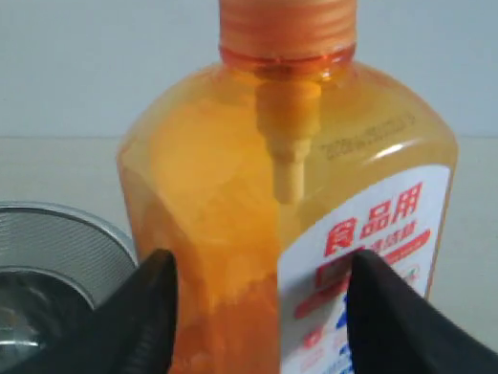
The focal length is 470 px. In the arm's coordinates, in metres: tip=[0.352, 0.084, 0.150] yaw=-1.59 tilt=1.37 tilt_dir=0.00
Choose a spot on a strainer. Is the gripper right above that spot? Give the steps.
Strainer: at (32, 235)
Going straight down, the gripper lands: below the picture
Offset right in the picture: about -0.147 m
Offset up in the picture: about 0.136 m
Picture right, in the arm's axes = (cos(yaw), sin(yaw)) = (cos(-1.59), sin(-1.59)) = (-0.019, -1.000)
Picture up, in the arm's axes = (-sin(yaw), cos(yaw)) = (1.000, -0.019)
Move = offset right * picture right + offset up * picture up = -0.147 * (-0.019, -1.000) + 0.136 * (1.000, -0.019) = (0.139, 0.144) m
Goal = tip + move = (0.352, 0.084) + (0.139, 0.144) = (0.491, 0.228) m
Distance to move = sqrt(0.139^2 + 0.144^2) = 0.200 m
Lined up (within 0.02 m)? 0.200 >= 0.02, so no
